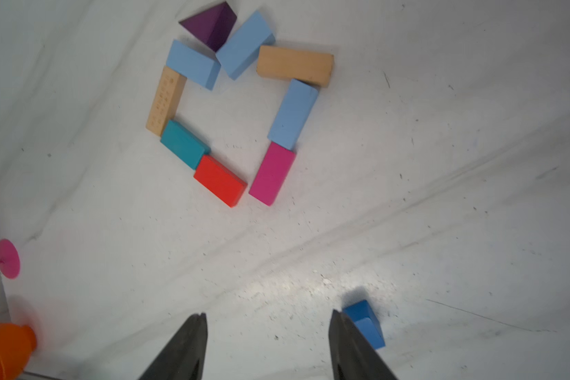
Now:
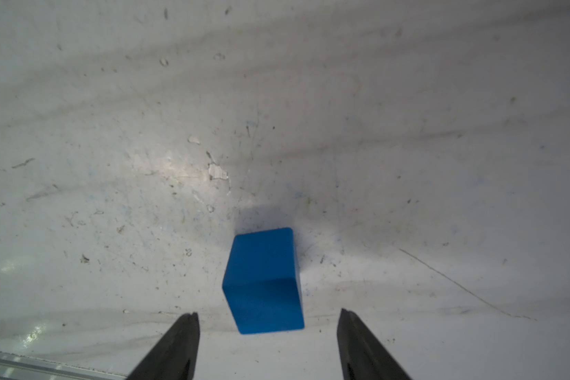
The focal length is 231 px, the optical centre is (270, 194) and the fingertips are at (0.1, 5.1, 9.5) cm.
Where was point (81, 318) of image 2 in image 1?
[273, 379]
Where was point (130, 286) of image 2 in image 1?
[297, 351]
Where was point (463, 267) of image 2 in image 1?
[470, 302]
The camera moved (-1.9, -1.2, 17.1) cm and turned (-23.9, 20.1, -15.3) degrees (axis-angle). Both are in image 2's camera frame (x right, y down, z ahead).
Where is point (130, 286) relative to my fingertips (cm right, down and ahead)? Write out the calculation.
Same point in image 1: (297, 351)
Lens distortion: small, but non-square pixels can throw off triangulation
Depth: about 13.8 cm
Right of the camera: about -8.3 cm
Down from the camera: about 5.1 cm
From the fingertips = (right, down, depth) - fingertips = (-8.3, 5.1, 13.8) - (0.1, 5.1, 9.5) = (-8.4, 0.0, 4.3) cm
Between the fingers? no
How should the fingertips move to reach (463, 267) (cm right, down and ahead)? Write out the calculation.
Same point in image 1: (470, 302)
Lens distortion: small
Corrected for the turn = (470, 302) rotated by (23.9, -20.1, 15.3) degrees = (331, 216)
Parallax in x = 331 - 463 = -132 px
Pixels from centre = 331 - 270 = 61 px
Depth = (focal length * move right - pixels from centre * move ahead) / parallax = (231 * (-1.9) - 61 * 17.1) / (-132) = (-438.9 - 1043.1) / (-132) = -1482 / (-132) = 11.2 cm
Right of the camera: about 9.4 cm
Down from the camera: about 3.3 cm
From the fingertips = (right, down, depth) - fingertips = (9.4, 3.3, 11.2) - (0.1, 5.1, 9.5) = (9.3, -1.8, 1.7) cm
Between the fingers? no
